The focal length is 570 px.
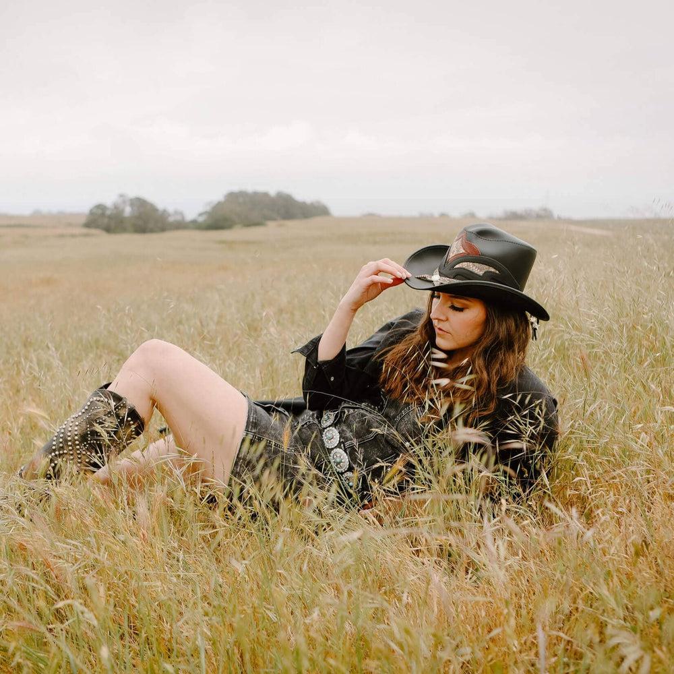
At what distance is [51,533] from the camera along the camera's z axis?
1.60 metres

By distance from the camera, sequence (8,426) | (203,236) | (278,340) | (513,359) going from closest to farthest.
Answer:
(513,359) → (8,426) → (278,340) → (203,236)

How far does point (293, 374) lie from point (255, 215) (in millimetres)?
42869

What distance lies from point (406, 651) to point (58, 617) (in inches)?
40.6

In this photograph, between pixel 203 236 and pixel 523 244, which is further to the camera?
pixel 203 236

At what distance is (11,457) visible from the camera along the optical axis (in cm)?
250

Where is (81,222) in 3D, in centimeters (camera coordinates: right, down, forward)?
(-2237, -999, 5019)

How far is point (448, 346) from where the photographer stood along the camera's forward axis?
225 centimetres

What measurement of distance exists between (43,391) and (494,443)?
2.38 m

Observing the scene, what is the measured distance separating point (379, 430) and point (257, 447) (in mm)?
490

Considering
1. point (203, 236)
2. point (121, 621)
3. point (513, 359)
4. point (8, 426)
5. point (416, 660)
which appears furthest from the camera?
point (203, 236)

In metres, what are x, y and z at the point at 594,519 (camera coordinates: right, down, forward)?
(0.82, 0.58, 1.82)

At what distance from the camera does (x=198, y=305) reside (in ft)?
22.0

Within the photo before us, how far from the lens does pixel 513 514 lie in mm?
1882

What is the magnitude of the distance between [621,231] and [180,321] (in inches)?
173

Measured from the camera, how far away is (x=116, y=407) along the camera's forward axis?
219cm

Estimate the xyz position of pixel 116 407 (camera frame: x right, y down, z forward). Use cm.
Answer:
(-84, 27, 220)

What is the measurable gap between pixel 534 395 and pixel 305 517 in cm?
97

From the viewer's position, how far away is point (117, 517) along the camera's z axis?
168 cm

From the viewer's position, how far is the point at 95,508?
1868mm

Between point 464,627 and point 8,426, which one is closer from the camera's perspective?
point 464,627

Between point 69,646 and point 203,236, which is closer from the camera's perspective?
point 69,646

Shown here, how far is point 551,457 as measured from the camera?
2168 millimetres
